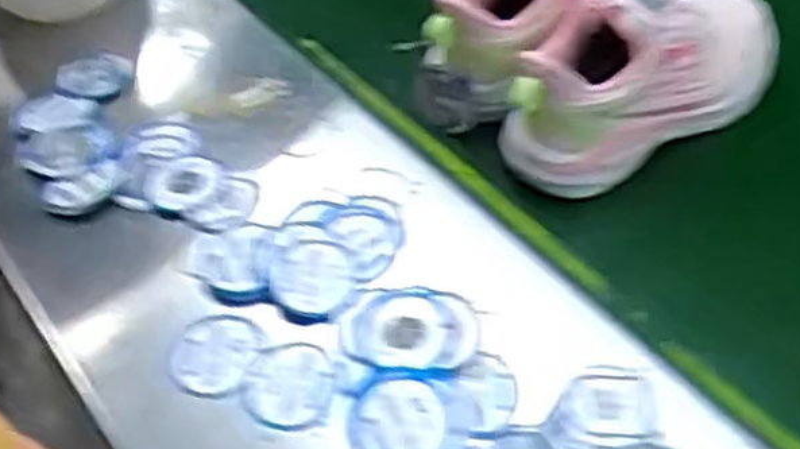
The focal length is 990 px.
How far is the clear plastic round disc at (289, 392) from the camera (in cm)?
50.7
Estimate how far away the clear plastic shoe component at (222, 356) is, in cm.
52.1
